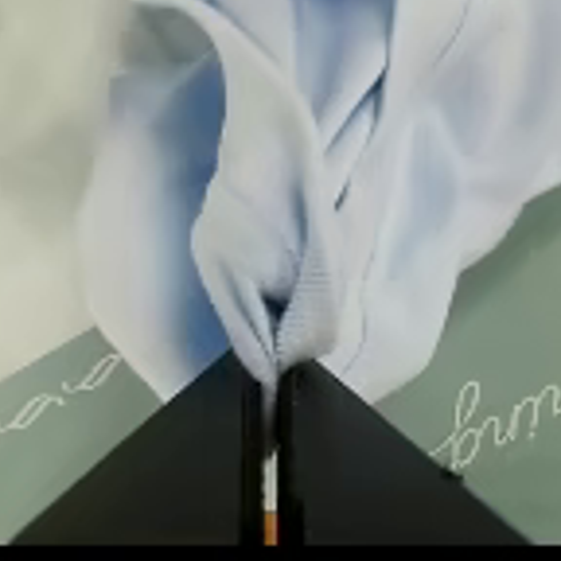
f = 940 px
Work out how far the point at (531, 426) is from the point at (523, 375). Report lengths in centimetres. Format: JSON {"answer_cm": 2.6}
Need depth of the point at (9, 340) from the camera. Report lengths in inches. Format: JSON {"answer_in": 15.4}
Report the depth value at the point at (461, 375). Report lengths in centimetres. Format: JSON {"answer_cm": 41.9}
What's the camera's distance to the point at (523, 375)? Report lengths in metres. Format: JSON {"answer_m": 0.422}
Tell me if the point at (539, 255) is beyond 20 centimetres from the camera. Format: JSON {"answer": true}
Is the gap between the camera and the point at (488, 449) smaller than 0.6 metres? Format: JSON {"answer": true}
